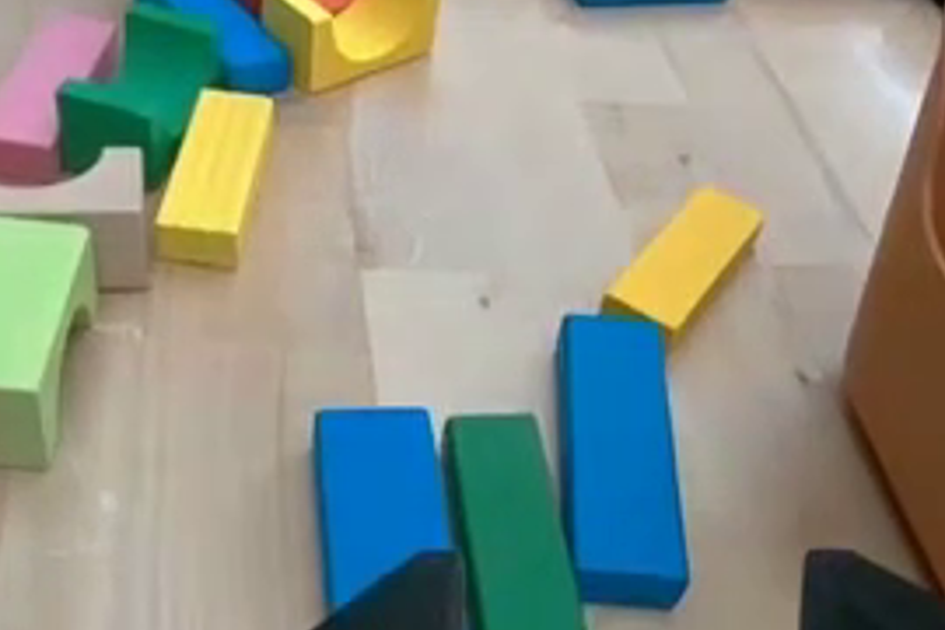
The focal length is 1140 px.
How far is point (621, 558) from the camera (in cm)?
27.0
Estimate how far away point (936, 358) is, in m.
0.28
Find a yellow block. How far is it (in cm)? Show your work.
Pixel: (225, 141)
Edge pixels: (175, 166), (256, 188)
Size in the image = √((256 − 175)² + (188 − 166)²) = 84 px
Physical size ≈ 2.5 cm
Distance = focal length × physical size / size in the image = 1140 × 2.5 / 84 = 33.9 cm
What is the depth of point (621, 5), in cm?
48.3
